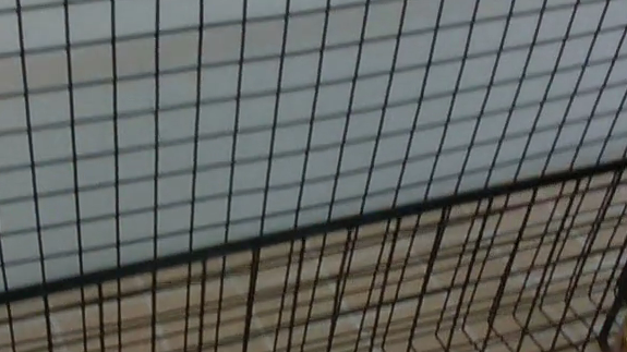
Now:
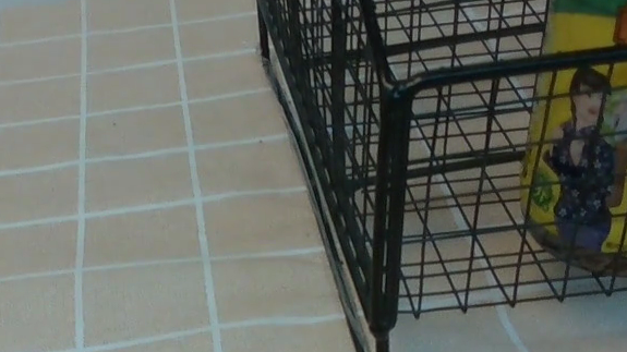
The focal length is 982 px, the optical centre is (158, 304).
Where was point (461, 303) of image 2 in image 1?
out of view
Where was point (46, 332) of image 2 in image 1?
out of view
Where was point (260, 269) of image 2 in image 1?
out of view
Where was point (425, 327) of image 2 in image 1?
out of view
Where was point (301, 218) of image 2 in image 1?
out of view
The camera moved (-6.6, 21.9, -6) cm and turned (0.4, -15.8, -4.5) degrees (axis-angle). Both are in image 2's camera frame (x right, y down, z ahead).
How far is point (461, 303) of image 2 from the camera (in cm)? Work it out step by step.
Match in image 1: out of view, so can't triangulate
Estimated depth ≈ 33.0 cm
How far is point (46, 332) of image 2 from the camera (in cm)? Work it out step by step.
Match in image 1: out of view, so can't triangulate
Estimated depth ≈ 34.7 cm
